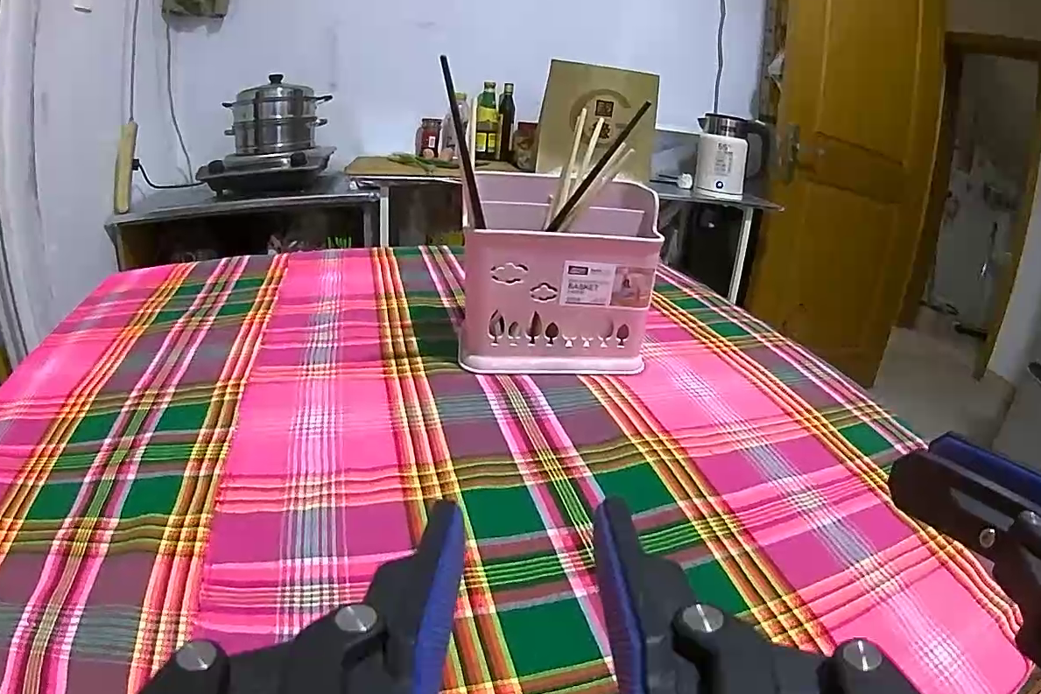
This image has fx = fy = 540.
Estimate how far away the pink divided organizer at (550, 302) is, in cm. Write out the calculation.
Real size ≈ 13.9 cm
Edges: (465, 271), (654, 277)
Apparent size = sqrt((654 - 465)^2 + (277 - 271)^2) = 189 px
Distance = focal length * real size / apparent size = 540 * 13.9 / 189 = 39.7 cm
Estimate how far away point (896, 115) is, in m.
1.413
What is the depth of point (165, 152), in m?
1.253
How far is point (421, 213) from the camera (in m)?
1.534
